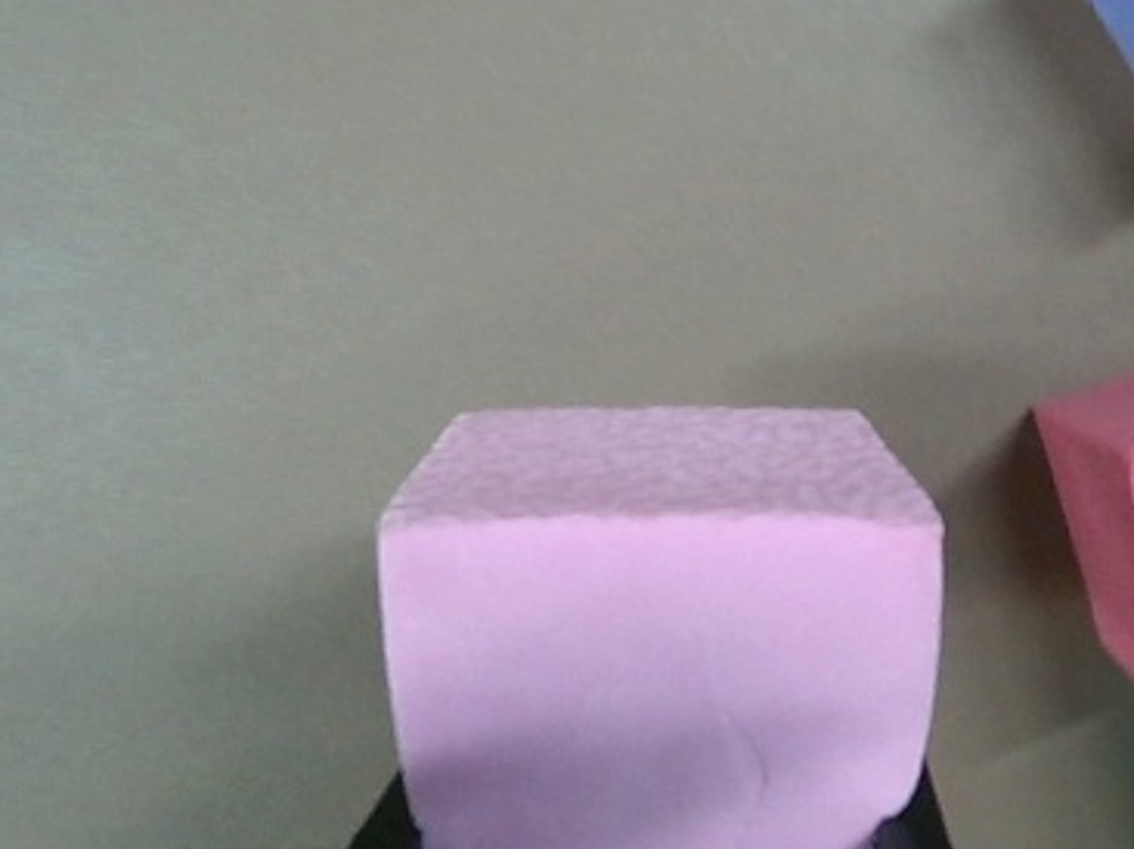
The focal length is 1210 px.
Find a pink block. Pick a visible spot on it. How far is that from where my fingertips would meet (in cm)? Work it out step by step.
Where the fingertips would meet: at (668, 836), depth ≈ 16.4 cm
Pink block: at (661, 618), depth ≈ 12.5 cm
Ahead = object depth - fingertip depth = 12.5 - 16.4 = -3.9 cm
Right of the fingertips ≈ 0.2 cm
Down from the fingertips ≈ -3.8 cm
Straight-line distance = √(ahead² + right² + down²) = √((-3.9)² + 0.2² + (-3.8)²) = 5.4 cm
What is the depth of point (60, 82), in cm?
25.5
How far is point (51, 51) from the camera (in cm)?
25.4
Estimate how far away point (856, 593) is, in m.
0.13
